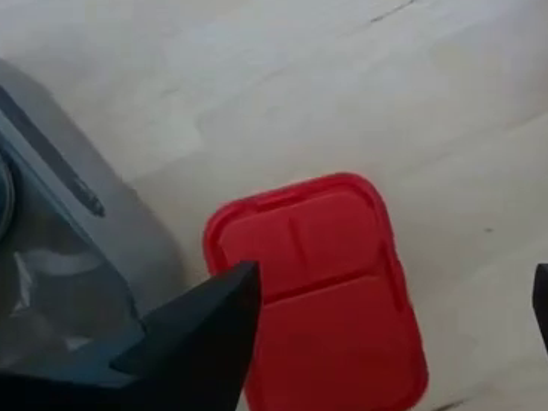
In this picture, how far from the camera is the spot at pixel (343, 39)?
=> Around 202 mm
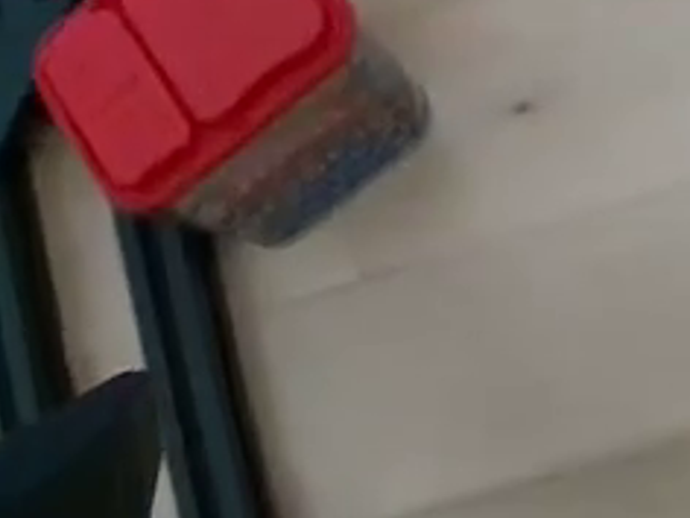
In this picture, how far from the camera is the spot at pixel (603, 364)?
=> Around 243 mm
